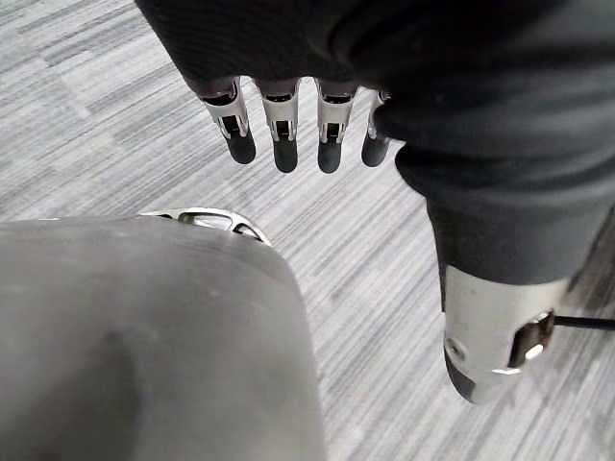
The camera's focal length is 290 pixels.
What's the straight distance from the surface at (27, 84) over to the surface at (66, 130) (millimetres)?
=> 110 millimetres
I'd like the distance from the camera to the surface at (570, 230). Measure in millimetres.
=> 58 millimetres
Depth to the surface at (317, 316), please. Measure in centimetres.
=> 63.7 centimetres
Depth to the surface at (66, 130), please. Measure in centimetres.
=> 53.6 centimetres
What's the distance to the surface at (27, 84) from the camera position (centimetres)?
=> 52.6 centimetres
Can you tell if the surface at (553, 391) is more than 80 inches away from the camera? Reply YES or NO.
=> NO
